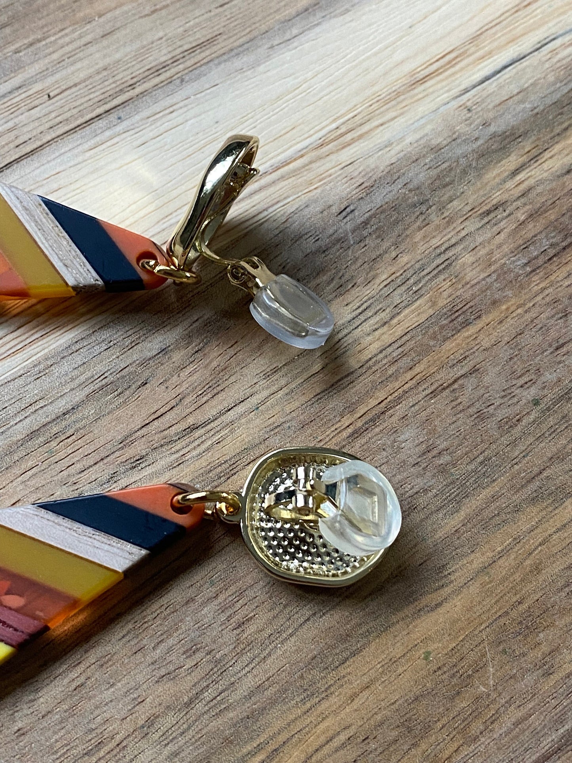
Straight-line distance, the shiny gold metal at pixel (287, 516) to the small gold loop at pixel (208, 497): 0.8 cm.
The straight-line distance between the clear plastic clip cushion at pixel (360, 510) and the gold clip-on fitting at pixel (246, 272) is 2.8 cm.
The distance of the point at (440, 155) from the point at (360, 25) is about 1.8 cm.
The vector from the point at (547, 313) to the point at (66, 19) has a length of 6.3 cm.
